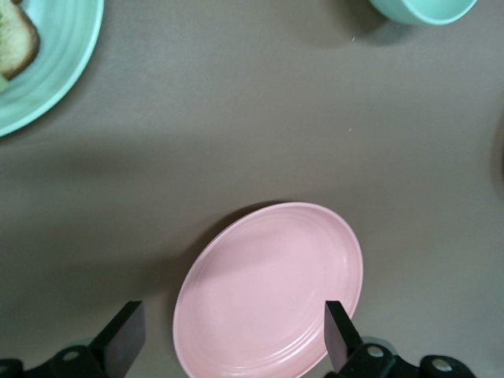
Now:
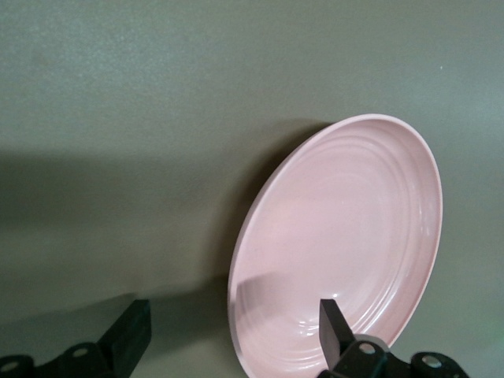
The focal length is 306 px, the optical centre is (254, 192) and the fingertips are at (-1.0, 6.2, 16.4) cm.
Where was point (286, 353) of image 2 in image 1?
[222, 363]
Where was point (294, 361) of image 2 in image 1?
[229, 367]
